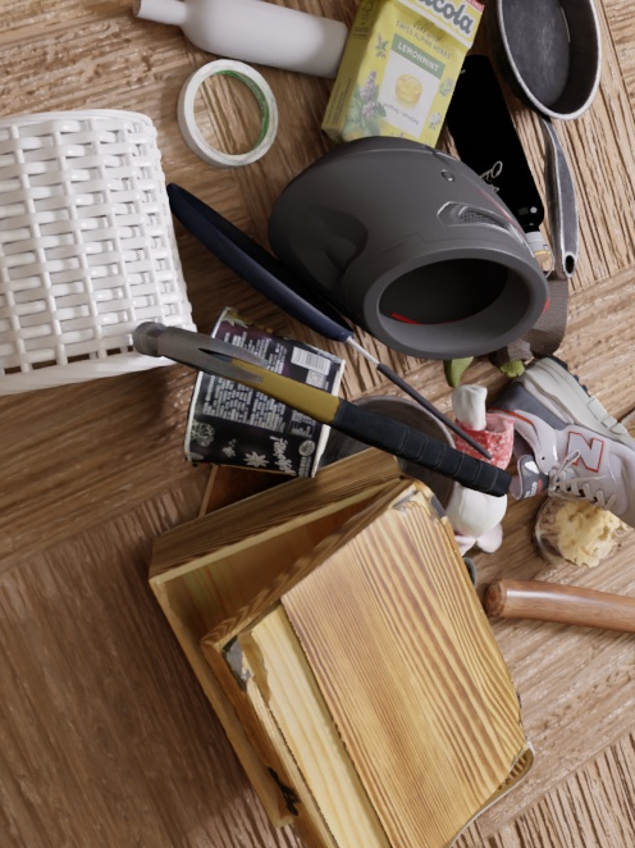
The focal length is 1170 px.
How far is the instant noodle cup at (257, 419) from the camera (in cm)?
98.4
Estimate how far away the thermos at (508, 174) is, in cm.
115.7
